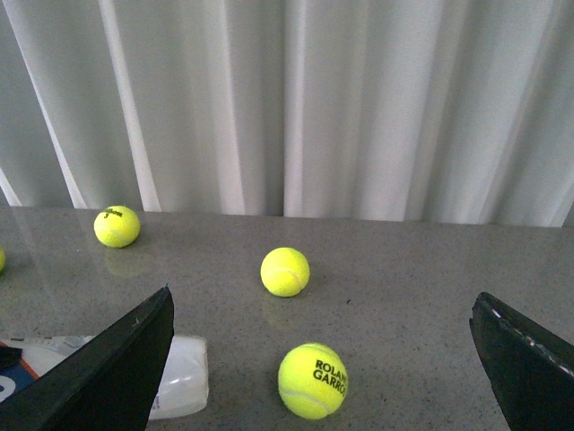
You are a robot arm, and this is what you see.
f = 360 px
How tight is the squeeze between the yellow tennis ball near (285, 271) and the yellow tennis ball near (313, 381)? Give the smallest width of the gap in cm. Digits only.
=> 12.3
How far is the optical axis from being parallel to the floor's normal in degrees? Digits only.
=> 61
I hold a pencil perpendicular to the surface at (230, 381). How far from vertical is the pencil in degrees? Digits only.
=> 0
